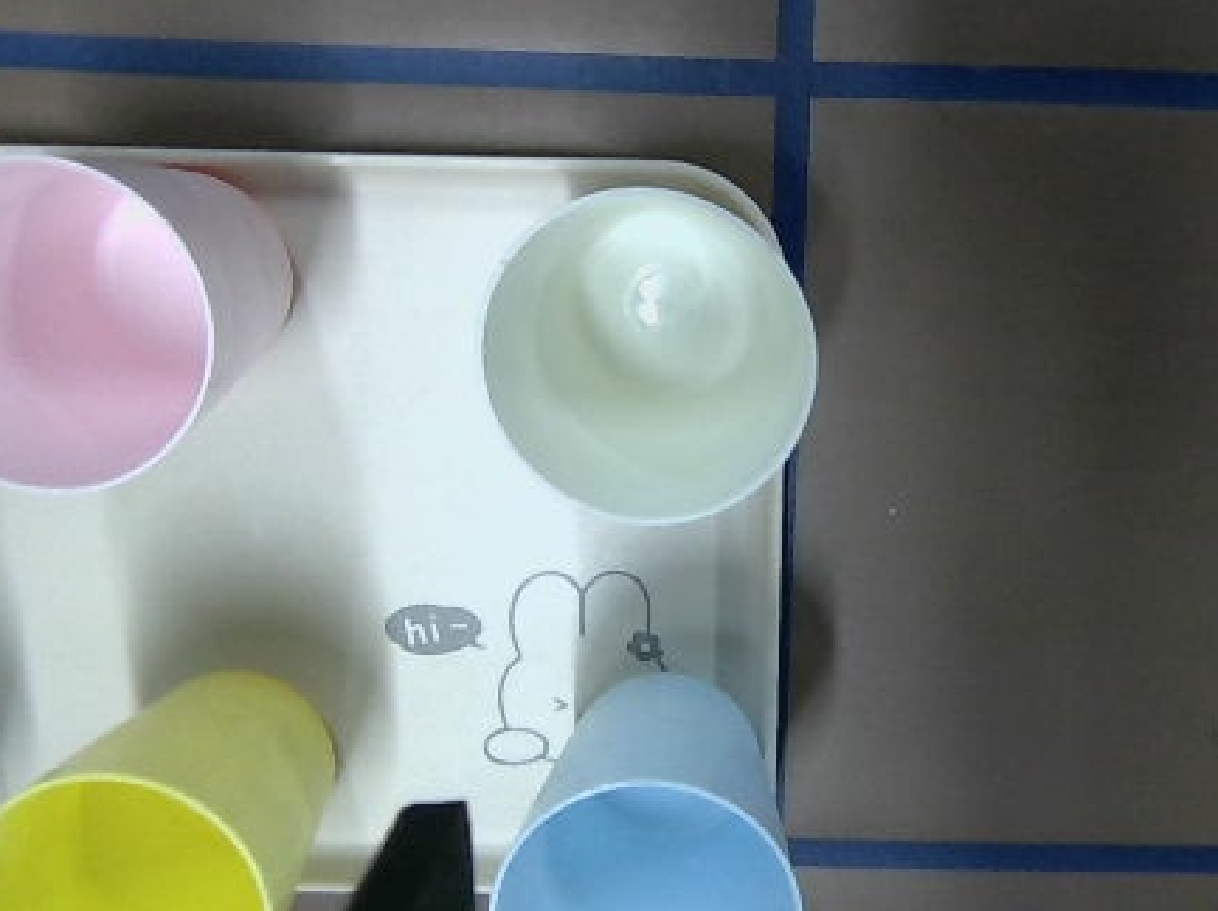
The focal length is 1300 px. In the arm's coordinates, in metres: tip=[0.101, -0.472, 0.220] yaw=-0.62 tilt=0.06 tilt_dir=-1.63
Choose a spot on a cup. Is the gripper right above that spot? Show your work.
Cup: pixel (71, 310)
Spot straight below the gripper: (803, 429)
Gap right in the image ≈ -0.194 m
Gap up in the image ≈ 0.043 m
Image right, in the arm's axes = (cos(yaw), sin(yaw)) = (cos(-0.62), sin(-0.62)) = (0.814, -0.581)
Image up, in the arm's axes = (-sin(yaw), cos(yaw)) = (0.581, 0.814)
Move = gap right · image right + gap up · image up = -0.194 · (0.814, -0.581) + 0.043 · (0.581, 0.814) = (-0.133, 0.148) m
New position = tip + move = (0.101, -0.472) + (-0.133, 0.148) = (-0.032, -0.324) m
Length of the move = √((-0.133)² + 0.148²) = 0.199 m
Lined up (within 0.02 m)? 0.199 ≥ 0.02, so no
